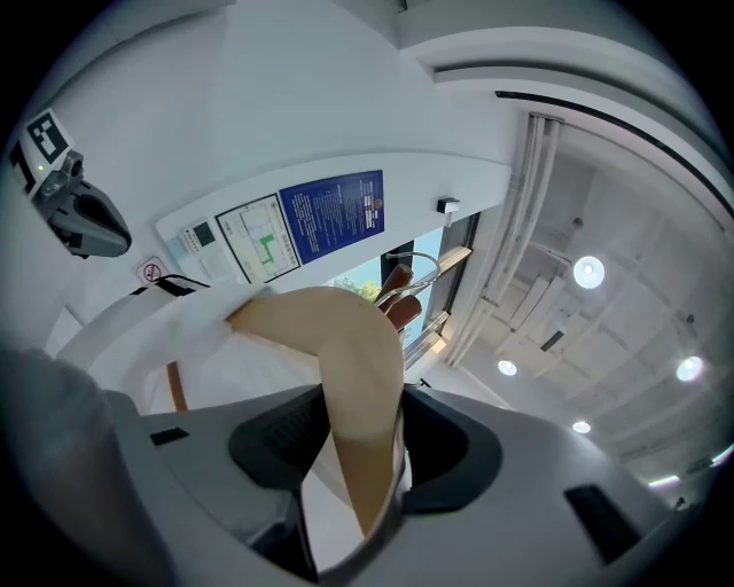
> From where this photo was taken, how far away is the spot at (306,402), in metres? Just the number.
0.08
> What's the depth to the spot at (430,360), in metres? Just the number.
4.68
> Estimate how far from the lens the spot at (493,259) is. [metres] Just the number.
2.72
> Which is closest to the camera between the spot at (507,298) and the spot at (440,368)?
spot at (507,298)
> How far does the camera sit from the spot at (246,196), in metres? Just the number.
0.43
